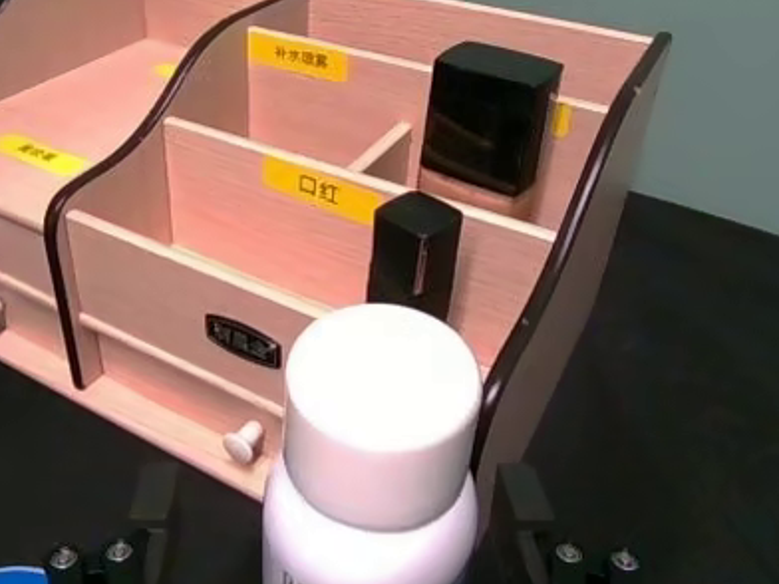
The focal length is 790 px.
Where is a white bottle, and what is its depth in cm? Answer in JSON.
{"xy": [370, 509], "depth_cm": 13.5}
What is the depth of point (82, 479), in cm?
29.3
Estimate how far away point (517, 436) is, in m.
0.271
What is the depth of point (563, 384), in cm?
34.1
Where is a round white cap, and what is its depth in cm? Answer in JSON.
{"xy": [382, 378], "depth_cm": 13.7}
